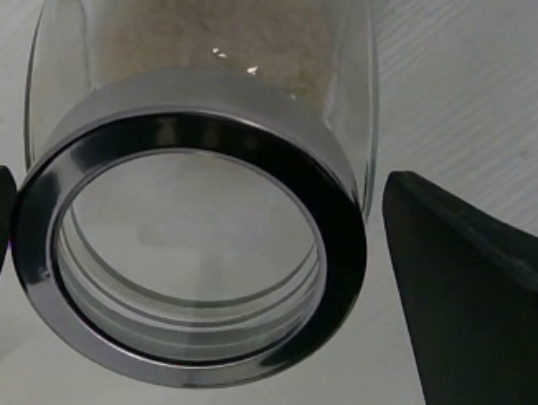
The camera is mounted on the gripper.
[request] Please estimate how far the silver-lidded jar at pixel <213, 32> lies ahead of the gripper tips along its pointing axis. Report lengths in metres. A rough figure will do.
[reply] 0.06 m
